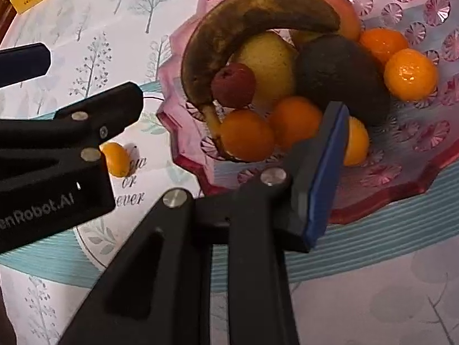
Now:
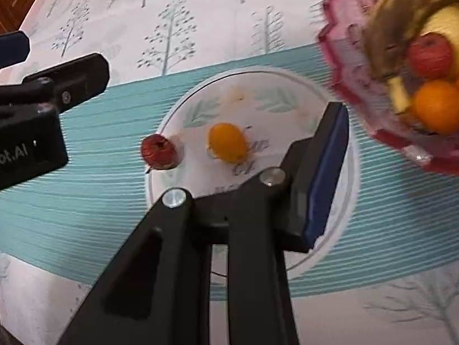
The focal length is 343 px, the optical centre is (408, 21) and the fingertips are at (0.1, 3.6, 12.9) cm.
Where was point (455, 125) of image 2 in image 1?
[253, 155]
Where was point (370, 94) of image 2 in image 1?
[197, 121]
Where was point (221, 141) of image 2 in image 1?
[111, 159]
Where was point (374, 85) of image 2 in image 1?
[197, 113]
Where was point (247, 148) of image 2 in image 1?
[131, 165]
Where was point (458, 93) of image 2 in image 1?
[259, 122]
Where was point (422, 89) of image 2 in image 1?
[226, 118]
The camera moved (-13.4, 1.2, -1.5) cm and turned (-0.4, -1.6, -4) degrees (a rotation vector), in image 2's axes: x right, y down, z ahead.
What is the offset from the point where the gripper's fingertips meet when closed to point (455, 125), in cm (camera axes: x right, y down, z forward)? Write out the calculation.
In image 1: (253, 155)
Lens distortion: too large to triangulate
Estimated depth ≈ 21.7 cm
Right of the camera ≈ 3.1 cm
Down from the camera ≈ 6.8 cm
From the fingertips = (right, down, depth) − fingertips = (3.1, 6.8, 21.7) − (0.1, 3.6, 12.9) = (3.0, 3.2, 8.8) cm
Between the fingers? no
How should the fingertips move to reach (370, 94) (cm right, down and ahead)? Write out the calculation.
In image 1: (197, 121)
Lens distortion: too large to triangulate
Estimated depth ≈ 23.0 cm
Right of the camera = (x − centre x) × depth / focal length = (370 − 408) × 23.0 / 343 = -2.5 cm
Down from the camera = (y − centre y) × depth / focal length = (94 − 21) × 23.0 / 343 = 4.9 cm
From the fingertips = (right, down, depth) − fingertips = (-2.5, 4.9, 23.0) − (0.1, 3.6, 12.9) = (-2.6, 1.3, 10.1) cm
Between the fingers? no
